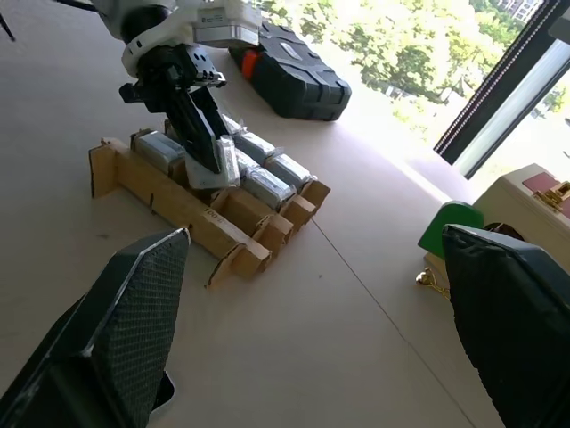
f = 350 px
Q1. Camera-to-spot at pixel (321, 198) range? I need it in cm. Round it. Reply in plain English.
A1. The depth is 38 cm.

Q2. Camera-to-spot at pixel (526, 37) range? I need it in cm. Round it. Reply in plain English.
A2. The depth is 81 cm.

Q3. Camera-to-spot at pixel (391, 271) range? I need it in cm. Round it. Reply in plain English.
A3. The depth is 39 cm.

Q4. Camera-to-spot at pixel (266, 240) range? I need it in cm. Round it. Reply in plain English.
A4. The depth is 33 cm.

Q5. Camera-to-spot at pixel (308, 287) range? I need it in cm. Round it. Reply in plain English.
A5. The depth is 33 cm.

